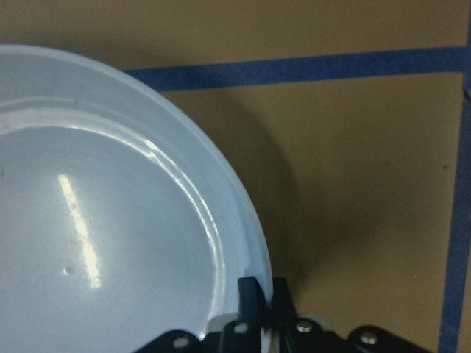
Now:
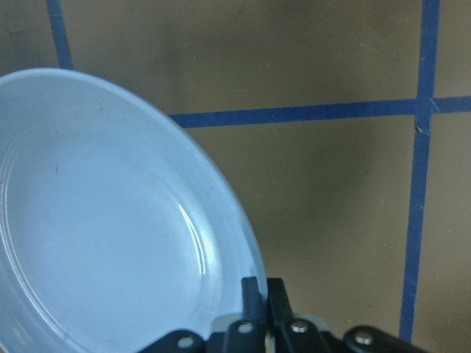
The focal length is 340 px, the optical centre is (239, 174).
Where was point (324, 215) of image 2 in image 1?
[325, 233]
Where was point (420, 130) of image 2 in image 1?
[470, 96]
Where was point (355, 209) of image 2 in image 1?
[371, 222]
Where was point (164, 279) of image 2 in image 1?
out of view
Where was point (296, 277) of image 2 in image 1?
hidden
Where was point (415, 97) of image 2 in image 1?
[464, 44]
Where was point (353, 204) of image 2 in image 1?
[368, 214]
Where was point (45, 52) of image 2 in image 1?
out of view
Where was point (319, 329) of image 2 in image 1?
on the gripper
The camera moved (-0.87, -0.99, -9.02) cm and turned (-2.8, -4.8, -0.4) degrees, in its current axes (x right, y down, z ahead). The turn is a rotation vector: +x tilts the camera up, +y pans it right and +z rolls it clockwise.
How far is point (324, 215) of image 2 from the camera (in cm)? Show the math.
Match in image 1: (325, 233)
Lens distortion: small
Corrected for the turn = (325, 233) rotated by (2.8, 4.8, 0.4) degrees = (355, 218)
Disparity in x = 355 − 324 = 31 px
Pixels from centre = 355 − 239 = 116 px
Depth = (focal length × move right − pixels from centre × move ahead) ÷ disparity = (340 × (-0.87) − 116 × (-9.02)) ÷ 31 = (-295.8 − (-1046.32)) ÷ 31 = 750.52 ÷ 31 = 24.2 cm
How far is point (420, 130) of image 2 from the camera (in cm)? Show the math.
Match in image 1: (470, 96)
Lens distortion: small
Corrected for the turn = (470, 96) rotated by (2.8, 4.8, 0.4) degrees = (518, 74)
Disparity in x = 518 − 420 = 98 px
Pixels from centre = 518 − 239 = 279 px
Depth = (focal length × move right − pixels from centre × move ahead) ÷ disparity = (340 × (-0.87) − 279 × (-9.02)) ÷ 98 = (-295.8 − (-2516.58)) ÷ 98 = 2220.78 ÷ 98 = 22.7 cm
